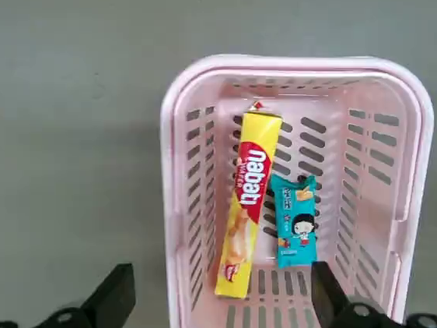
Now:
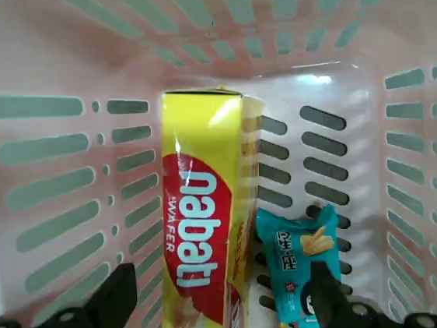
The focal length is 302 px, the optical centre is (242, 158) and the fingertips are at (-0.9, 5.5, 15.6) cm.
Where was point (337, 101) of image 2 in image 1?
[322, 117]
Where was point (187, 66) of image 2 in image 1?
[241, 87]
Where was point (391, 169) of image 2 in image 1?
[346, 157]
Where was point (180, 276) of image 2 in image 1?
[243, 198]
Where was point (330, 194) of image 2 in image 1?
[312, 169]
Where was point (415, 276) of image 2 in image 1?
[353, 216]
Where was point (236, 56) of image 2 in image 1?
[272, 87]
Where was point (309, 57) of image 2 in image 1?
[310, 91]
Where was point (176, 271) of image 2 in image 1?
[241, 196]
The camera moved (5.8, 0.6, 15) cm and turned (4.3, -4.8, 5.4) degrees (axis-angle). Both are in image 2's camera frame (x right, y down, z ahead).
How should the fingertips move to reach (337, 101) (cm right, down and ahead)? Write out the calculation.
Match in image 1: (322, 117)
Lens distortion: small
Corrected for the turn = (322, 117) rotated by (-4.3, 4.8, -5.4) degrees = (346, 130)
Parallax in y = 130 − 101 = 29 px
Pixels from centre = 130 − 158 = -28 px
Depth = (focal length × move down − pixels from centre × move ahead) ÷ parallax = (302 × 0.6 − (-28) × 15) ÷ 29 = (181.2 − (-420)) ÷ 29 = 601.2 ÷ 29 = 20.7 cm
Right of the camera = (x − centre x) × depth ÷ focal length = (337 − 242) × 20.7 ÷ 302 = 6.5 cm
Down from the camera = (y − centre y) × depth ÷ focal length = (101 − 158) × 20.7 ÷ 302 = -3.9 cm
Offset = (right, down, depth) − fingertips = (6.5, -3.9, 20.7) − (-0.9, 5.5, 15.6) = (7.4, -9.4, 5.1) cm
Would closing now pinch that exact spot? no
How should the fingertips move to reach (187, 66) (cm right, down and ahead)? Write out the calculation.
Match in image 1: (241, 87)
Lens distortion: small
Corrected for the turn = (241, 87) rotated by (-4.3, 4.8, -5.4) degrees = (261, 110)
Parallax in x = 261 − 187 = 74 px
Pixels from centre = 261 − 242 = 19 px
Depth = (focal length × move right − pixels from centre × move ahead) ÷ parallax = (302 × 5.8 − 19 × 15) ÷ 74 = (1751.6 − 285) ÷ 74 = 1466.6 ÷ 74 = 19.8 cm
Right of the camera = (x − centre x) × depth ÷ focal length = (187 − 242) × 19.8 ÷ 302 = -3.6 cm
Down from the camera = (y − centre y) × depth ÷ focal length = (66 − 158) × 19.8 ÷ 302 = -6.0 cm
Offset = (right, down, depth) − fingertips = (-3.6, -6.0, 19.8) − (-0.9, 5.5, 15.6) = (-2.7, -11.5, 4.2) cm
Would closing now pinch that exact spot? no
